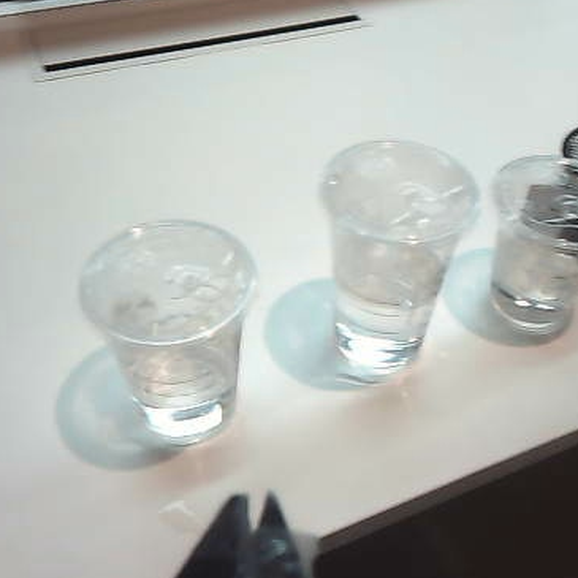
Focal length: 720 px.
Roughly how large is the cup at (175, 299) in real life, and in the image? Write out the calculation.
Real size: about 13.1 cm
Opposite edges: (135, 227), (233, 404)
Size in pixels = sqrt((233 - 135)^2 + (404 - 227)^2) = 202 px
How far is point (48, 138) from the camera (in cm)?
68.5
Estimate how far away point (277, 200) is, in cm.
63.8
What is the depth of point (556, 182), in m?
0.499
